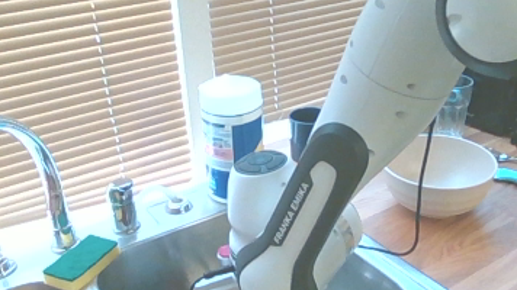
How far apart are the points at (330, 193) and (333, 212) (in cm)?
2.0
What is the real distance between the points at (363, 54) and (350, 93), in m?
0.040
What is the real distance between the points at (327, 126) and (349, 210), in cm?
18.8
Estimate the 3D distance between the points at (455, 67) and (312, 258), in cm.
23.6
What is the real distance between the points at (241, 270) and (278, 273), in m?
0.050
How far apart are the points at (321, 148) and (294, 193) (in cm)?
5.9
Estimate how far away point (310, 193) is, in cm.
56.4
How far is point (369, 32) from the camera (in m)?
0.522
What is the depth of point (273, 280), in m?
0.609
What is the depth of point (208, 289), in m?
0.771
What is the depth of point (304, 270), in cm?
59.5
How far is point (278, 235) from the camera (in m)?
0.597
